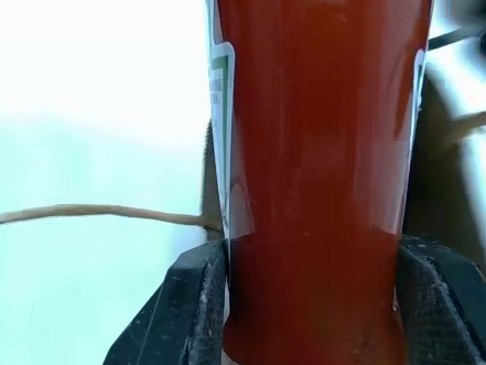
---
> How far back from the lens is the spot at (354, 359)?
About 0.083 m
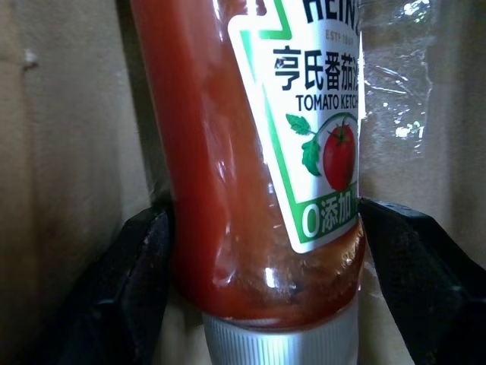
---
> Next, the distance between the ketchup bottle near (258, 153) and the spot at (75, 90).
About 0.049 m
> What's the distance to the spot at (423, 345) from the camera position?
About 0.070 m
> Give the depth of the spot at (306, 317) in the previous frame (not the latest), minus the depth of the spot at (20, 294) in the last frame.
0.020 m
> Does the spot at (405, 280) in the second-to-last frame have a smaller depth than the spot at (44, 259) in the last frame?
Nope
